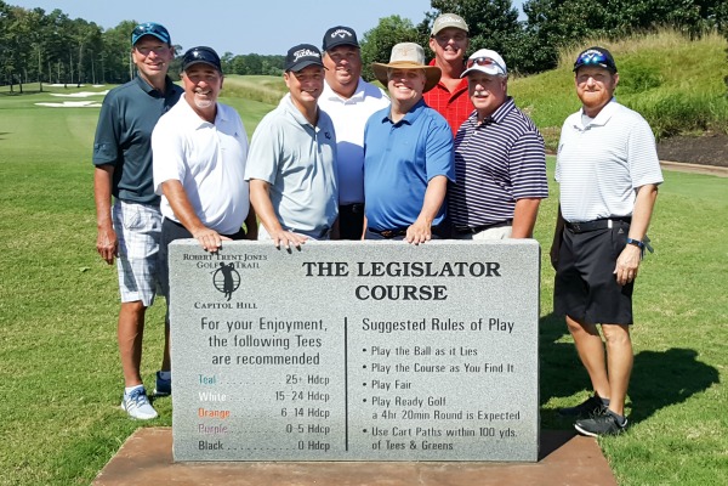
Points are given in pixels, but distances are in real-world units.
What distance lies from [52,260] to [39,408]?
4.45 metres

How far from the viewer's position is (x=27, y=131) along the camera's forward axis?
2402cm

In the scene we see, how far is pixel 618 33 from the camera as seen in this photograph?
35.4m

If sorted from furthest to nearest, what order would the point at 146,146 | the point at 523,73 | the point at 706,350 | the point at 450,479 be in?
the point at 523,73 > the point at 706,350 > the point at 146,146 > the point at 450,479

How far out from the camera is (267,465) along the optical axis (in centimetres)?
452

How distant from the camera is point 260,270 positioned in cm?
442

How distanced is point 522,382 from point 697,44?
27.9 metres

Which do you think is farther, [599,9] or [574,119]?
[599,9]

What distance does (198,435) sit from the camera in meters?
4.55

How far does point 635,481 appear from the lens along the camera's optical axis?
171 inches

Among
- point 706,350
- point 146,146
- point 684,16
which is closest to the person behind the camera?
point 146,146

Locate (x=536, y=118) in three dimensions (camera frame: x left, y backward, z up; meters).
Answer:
(-5.03, -26.70, 3.62)

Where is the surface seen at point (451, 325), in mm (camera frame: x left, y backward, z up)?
(-423, -4418, -394)

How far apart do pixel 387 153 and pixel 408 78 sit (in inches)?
15.6

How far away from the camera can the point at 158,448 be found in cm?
476

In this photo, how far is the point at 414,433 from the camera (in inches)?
177

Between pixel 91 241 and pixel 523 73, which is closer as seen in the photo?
pixel 91 241

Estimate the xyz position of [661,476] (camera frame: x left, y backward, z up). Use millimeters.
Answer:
(-1435, -4422, -1125)

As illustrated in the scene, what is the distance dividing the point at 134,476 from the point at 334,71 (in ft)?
8.02

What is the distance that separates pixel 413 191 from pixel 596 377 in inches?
60.6

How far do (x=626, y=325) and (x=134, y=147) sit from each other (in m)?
2.87

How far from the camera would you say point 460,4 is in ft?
168

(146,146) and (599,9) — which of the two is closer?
(146,146)
